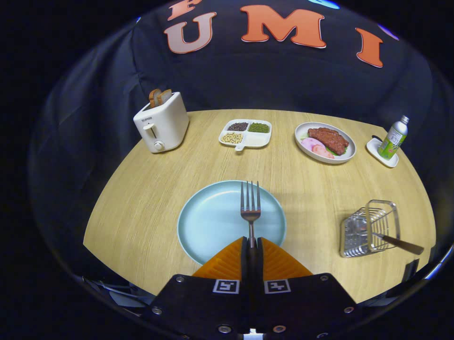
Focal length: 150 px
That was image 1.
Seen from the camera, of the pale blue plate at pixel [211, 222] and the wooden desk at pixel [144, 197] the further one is the wooden desk.
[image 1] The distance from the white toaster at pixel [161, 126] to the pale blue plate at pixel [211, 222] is 325 millimetres.
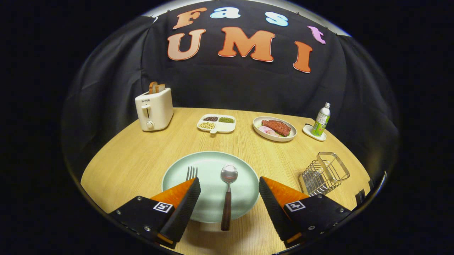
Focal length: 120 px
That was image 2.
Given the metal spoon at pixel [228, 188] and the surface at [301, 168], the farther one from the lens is the surface at [301, 168].
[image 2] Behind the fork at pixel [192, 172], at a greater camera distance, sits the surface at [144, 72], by 371 millimetres.
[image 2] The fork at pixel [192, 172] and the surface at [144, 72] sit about 952 millimetres from each other.
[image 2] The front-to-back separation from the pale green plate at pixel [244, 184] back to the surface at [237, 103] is 540 millimetres.
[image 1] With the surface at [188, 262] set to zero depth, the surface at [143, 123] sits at 153 millimetres.
